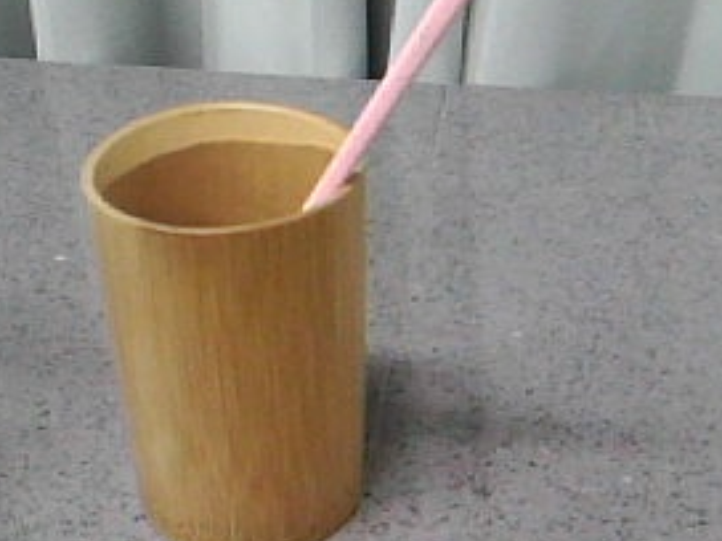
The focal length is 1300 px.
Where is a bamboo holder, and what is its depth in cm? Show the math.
Pixel: (229, 285)
Edges: (117, 352), (364, 306)
Size in the image = √((364 − 117)² + (352 − 306)²) = 251 px
True size ≈ 7.6 cm
Depth = focal length × true size / size in the image = 1300 × 7.6 / 251 = 39.4 cm
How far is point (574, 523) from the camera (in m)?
0.45
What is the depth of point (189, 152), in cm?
41.1
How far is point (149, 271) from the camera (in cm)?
36.0
